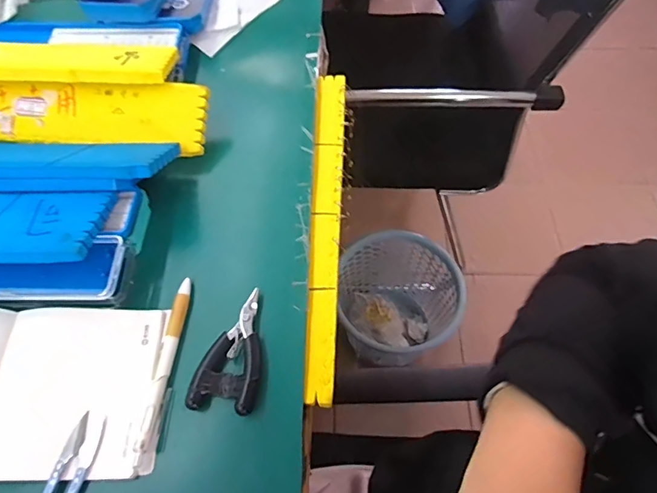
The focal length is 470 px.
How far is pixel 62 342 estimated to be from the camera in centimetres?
37.3

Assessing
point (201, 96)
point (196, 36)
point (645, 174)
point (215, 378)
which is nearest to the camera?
point (215, 378)

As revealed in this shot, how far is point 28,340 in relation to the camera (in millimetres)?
373

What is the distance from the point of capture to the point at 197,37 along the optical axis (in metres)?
0.565

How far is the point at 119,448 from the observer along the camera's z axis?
33.9 centimetres

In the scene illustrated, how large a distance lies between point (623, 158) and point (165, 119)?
1903 mm

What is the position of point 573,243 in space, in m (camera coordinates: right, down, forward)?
(0.697, -0.009, 1.348)

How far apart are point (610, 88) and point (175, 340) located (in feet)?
6.830

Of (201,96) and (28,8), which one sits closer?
(201,96)

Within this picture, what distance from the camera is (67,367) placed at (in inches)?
14.46

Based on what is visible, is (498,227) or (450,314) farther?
(498,227)

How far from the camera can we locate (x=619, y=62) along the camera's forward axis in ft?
6.236

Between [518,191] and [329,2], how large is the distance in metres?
0.975

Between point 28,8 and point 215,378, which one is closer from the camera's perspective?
point 215,378

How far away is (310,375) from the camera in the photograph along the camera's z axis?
1.169 ft

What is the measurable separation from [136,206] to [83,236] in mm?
65

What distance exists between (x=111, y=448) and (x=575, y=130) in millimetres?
2006

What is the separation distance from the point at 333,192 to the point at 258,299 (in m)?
0.127

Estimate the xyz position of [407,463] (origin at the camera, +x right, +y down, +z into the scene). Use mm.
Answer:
(83, 227, 496)

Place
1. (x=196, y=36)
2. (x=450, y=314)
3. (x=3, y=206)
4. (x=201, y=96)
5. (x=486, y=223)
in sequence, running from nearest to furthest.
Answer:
(x=3, y=206) < (x=201, y=96) < (x=196, y=36) < (x=450, y=314) < (x=486, y=223)

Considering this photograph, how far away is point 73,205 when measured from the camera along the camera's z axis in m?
0.386

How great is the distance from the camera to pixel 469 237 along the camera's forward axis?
1.300m

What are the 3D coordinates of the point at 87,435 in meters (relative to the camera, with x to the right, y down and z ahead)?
(-0.176, 0.137, 0.343)
